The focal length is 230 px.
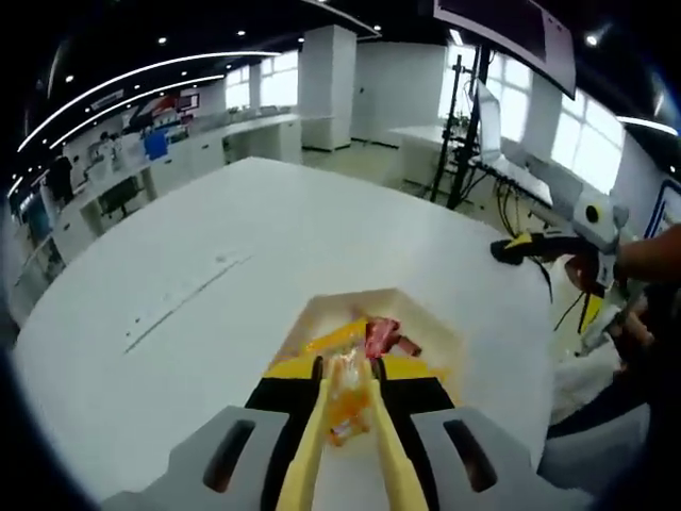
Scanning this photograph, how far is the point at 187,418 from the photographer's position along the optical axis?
161 millimetres

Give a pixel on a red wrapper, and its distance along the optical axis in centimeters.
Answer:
(381,334), 24.7 centimeters

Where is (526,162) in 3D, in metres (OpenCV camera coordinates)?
(3.201, -1.751, 2.816)

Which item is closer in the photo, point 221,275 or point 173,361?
point 173,361

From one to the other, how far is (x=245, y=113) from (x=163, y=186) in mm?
3028

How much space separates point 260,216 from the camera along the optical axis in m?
0.49

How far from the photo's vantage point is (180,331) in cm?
25.1

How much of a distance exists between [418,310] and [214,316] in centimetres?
28.7

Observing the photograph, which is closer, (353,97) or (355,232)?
(355,232)

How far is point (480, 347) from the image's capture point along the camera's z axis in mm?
260

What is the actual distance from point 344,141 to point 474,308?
4374mm

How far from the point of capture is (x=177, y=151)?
4.651 feet

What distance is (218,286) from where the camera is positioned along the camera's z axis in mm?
323

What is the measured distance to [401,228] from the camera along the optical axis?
47.7 cm

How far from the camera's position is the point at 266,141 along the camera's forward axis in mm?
2511

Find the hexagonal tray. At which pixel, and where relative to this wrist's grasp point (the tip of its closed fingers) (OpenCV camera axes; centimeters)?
(319, 314), offset (-3.4, 2.0, 15.7)

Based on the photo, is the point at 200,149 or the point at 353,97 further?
the point at 353,97

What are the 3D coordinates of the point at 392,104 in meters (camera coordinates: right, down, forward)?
(0.873, -3.084, 3.658)

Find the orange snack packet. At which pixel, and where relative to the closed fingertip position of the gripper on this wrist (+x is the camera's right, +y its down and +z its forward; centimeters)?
[347,396], offset (0.2, 4.1, 0.7)

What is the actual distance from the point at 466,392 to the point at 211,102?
241.51 inches
